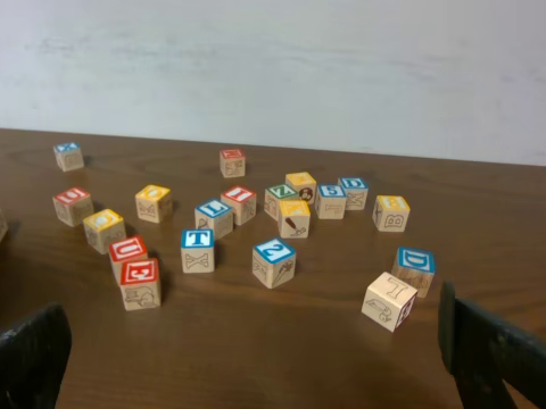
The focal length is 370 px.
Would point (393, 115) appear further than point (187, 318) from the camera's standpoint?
Yes

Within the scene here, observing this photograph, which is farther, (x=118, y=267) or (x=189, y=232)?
(x=189, y=232)

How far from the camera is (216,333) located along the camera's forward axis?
29.4cm

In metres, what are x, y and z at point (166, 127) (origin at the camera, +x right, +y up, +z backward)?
(-0.181, 0.130, -0.616)

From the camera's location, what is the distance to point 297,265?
14.55 inches

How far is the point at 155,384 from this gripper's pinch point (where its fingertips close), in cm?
19.9

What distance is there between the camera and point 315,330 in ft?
0.998

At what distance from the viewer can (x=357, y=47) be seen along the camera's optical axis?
0.538 metres

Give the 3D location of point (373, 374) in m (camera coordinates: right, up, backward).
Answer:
(0.073, -0.124, -0.274)

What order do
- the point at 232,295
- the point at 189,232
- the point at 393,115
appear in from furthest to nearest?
the point at 393,115 > the point at 189,232 > the point at 232,295

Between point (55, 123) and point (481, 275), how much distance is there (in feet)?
2.210

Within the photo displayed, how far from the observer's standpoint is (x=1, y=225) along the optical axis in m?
0.371

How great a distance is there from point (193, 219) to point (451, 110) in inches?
16.74

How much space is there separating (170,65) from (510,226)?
1.692 ft

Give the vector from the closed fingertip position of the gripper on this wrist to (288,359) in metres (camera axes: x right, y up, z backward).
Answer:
(0.017, -0.082, -0.184)

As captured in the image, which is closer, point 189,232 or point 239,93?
point 189,232

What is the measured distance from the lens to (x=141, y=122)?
61.4 cm

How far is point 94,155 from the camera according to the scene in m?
0.558

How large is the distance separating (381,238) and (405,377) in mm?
171

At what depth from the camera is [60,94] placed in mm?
597

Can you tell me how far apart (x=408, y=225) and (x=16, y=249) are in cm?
43.0

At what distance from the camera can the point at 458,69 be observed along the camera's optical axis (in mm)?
546

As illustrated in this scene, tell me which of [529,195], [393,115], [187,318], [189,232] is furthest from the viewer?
[393,115]

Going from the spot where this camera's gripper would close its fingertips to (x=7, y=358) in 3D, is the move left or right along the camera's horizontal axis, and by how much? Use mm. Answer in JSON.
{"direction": "left", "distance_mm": 45}

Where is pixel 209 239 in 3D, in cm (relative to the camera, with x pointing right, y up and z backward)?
(-6.0, -3.3, -34.5)

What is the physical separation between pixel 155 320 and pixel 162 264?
0.231 feet

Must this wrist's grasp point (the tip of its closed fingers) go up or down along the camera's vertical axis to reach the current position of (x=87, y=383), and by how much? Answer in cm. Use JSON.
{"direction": "down", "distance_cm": 9.2}
